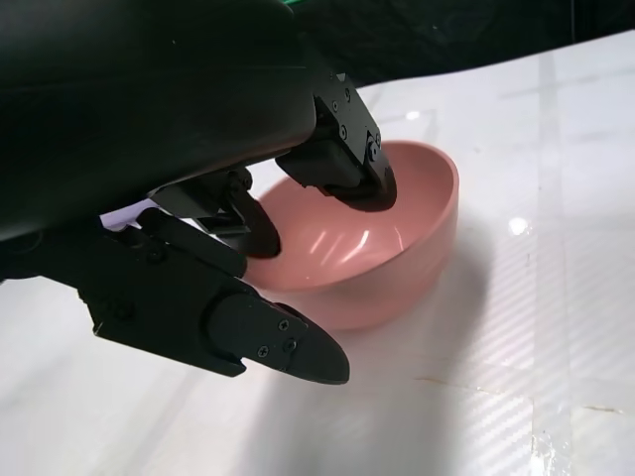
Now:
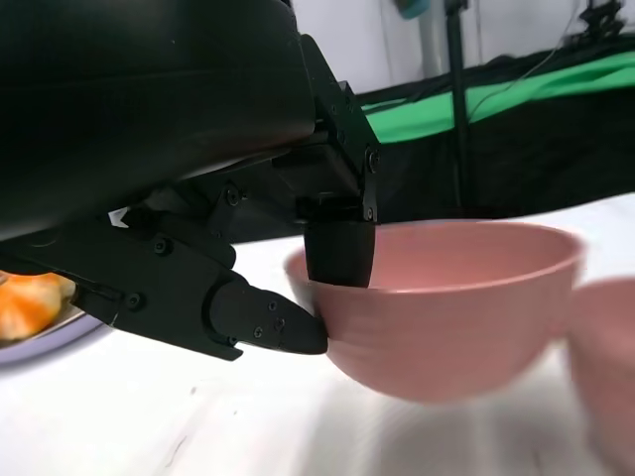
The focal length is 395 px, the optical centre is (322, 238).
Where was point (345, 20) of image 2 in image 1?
out of view
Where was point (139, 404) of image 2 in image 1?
hidden
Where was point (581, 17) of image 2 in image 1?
out of view
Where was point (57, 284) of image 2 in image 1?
hidden
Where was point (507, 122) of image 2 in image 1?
out of view
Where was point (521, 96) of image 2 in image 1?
out of view
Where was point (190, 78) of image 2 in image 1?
on the gripper
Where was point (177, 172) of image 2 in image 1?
on the gripper
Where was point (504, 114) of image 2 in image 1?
out of view
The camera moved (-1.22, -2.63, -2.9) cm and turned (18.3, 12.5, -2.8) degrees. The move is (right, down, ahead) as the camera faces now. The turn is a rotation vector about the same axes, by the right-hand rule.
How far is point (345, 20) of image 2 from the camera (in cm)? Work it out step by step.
Same point in image 1: out of view, so can't triangulate
Depth ~ 179.6 cm
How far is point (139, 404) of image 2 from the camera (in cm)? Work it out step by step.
Same point in image 1: hidden, so can't triangulate
Depth ~ 30.1 cm
